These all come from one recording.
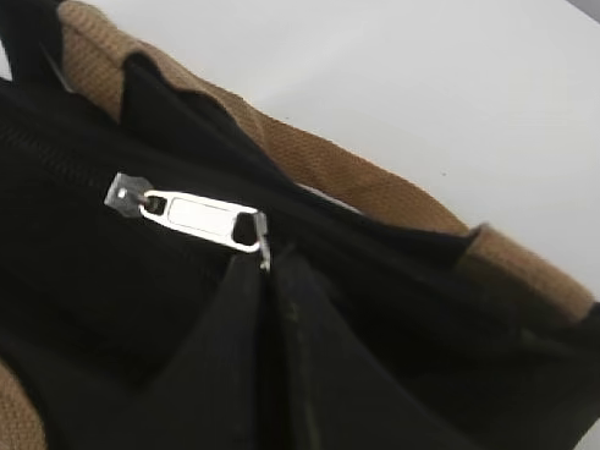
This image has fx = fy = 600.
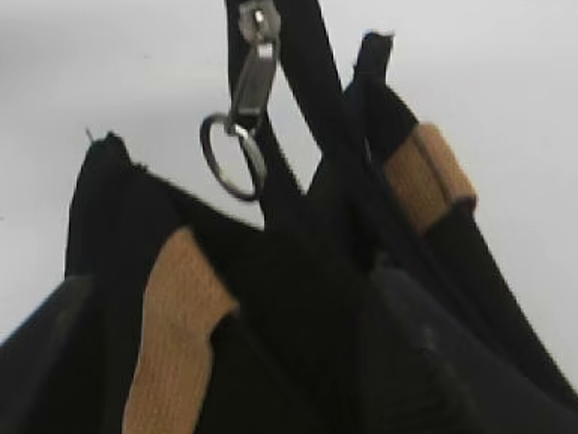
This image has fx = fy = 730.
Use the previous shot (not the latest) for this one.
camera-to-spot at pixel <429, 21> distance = 0.360 m
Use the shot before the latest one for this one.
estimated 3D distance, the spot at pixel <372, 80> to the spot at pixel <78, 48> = 0.212 m
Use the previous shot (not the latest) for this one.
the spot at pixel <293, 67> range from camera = 0.359 m
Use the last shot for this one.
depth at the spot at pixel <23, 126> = 0.427 m
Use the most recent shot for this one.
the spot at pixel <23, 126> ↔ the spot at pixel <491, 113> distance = 0.285 m
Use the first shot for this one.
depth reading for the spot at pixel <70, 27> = 0.168 m
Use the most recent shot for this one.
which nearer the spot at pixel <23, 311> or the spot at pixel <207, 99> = the spot at pixel <23, 311>
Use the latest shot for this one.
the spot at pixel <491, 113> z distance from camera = 0.464 m
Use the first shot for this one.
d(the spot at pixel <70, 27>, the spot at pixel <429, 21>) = 0.249 m
